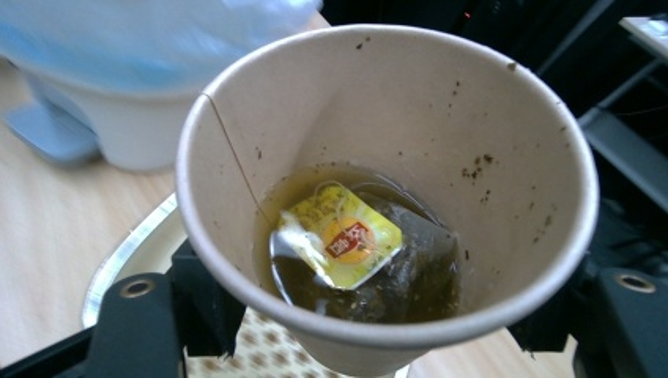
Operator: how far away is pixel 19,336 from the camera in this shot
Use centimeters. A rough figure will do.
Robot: 22 centimeters
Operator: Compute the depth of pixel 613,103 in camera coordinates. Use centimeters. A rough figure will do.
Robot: 154 centimeters
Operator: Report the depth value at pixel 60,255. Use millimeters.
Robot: 256 millimeters
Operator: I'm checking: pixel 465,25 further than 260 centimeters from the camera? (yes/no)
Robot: No
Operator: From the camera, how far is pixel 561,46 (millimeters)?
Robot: 1718 millimeters
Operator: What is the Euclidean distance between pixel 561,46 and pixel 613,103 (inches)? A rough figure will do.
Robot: 16 inches
